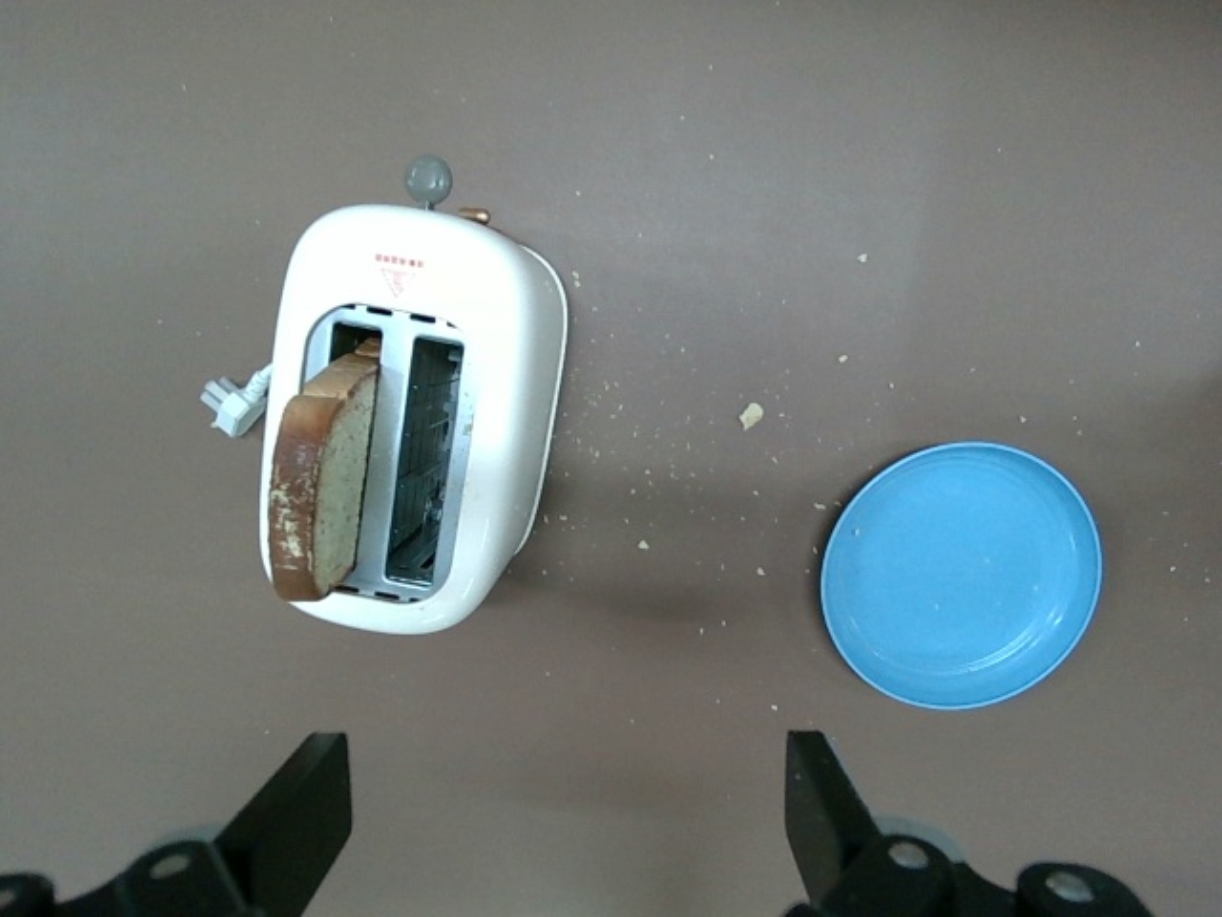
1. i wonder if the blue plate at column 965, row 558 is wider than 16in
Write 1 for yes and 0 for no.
0
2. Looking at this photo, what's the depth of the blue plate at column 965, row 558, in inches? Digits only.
21.1
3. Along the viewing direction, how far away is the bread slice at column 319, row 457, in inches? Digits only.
12.1
